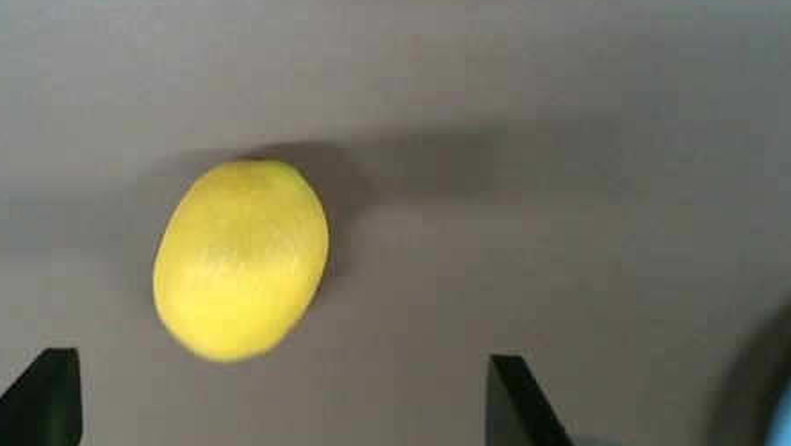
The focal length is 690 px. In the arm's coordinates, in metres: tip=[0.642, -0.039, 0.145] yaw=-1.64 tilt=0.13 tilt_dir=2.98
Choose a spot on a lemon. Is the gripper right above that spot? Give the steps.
Lemon: at (243, 259)
Spot straight below the gripper: (301, 248)
Gap right in the picture: about -0.020 m
Gap up in the picture: about -0.001 m
Picture right, in the arm's axes = (cos(yaw), sin(yaw)) = (cos(-1.64), sin(-1.64)) = (-0.069, -0.998)
Picture up, in the arm's axes = (-sin(yaw), cos(yaw)) = (0.998, -0.069)
Move = gap right * picture right + gap up * picture up = -0.020 * (-0.069, -0.998) + (-0.001) * (0.998, -0.069) = (0.000, 0.020) m
Target = tip + move = (0.642, -0.039) + (0.000, 0.020) = (0.642, -0.019) m
Distance to move = sqrt(0.000^2 + 0.020^2) = 0.02000 m
Lined up (within 0.02 m)? 0.02000 >= 0.02, so no
